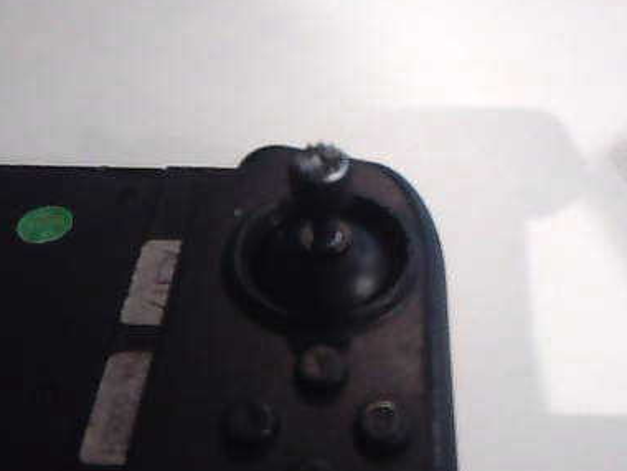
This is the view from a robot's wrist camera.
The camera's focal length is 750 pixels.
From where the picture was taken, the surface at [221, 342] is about 0.111 m away.
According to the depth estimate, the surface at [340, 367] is 0.104 m from the camera.
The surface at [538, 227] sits 0.171 m from the camera.
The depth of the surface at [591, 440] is 0.140 m.
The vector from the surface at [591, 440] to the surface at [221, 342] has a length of 0.077 m.
